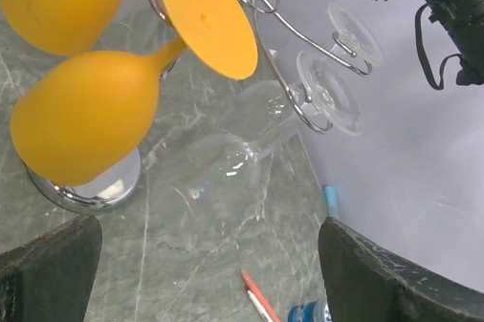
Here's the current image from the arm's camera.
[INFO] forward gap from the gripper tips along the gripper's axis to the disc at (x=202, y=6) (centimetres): 13.2
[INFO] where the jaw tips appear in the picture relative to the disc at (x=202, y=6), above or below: below
